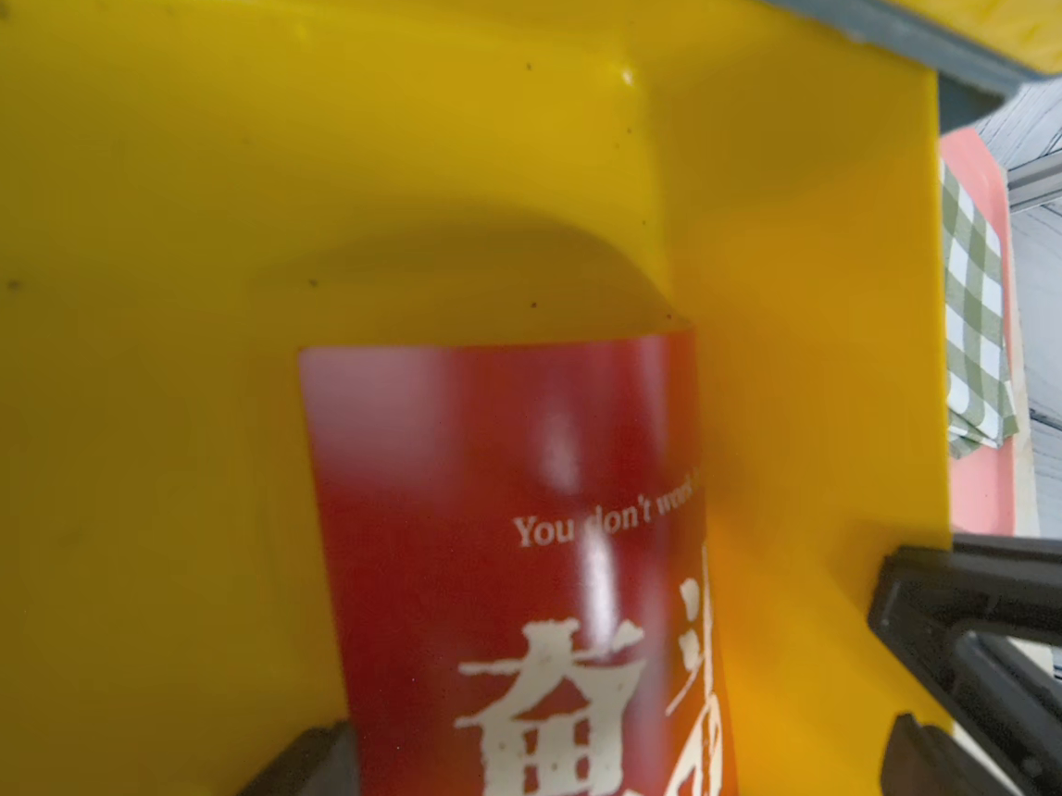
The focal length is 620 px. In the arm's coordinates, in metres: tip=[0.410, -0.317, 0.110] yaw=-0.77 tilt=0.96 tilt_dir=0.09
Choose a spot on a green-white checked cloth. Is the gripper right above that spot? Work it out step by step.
Green-white checked cloth: pixel (980, 400)
Where the gripper would land: (603, 743)
Error right in the picture ≈ 0.391 m
Error up in the picture ≈ 0.105 m
Picture right, in the arm's axes = (cos(yaw), sin(yaw)) = (cos(-0.77), sin(-0.77)) = (0.718, -0.696)
Picture up, in the arm's axes = (-sin(yaw), cos(yaw)) = (0.696, 0.718)
Move = error right × picture right + error up × picture up = 0.391 × (0.718, -0.696) + 0.105 × (0.696, 0.718) = (0.354, -0.197) m
Target = tip + move = (0.410, -0.317) + (0.354, -0.197) = (0.764, -0.514) m
Distance to move = √(0.354² + (-0.197)²) = 0.405 m
Lined up (within 0.02 m)? 0.405 ≥ 0.02, so no
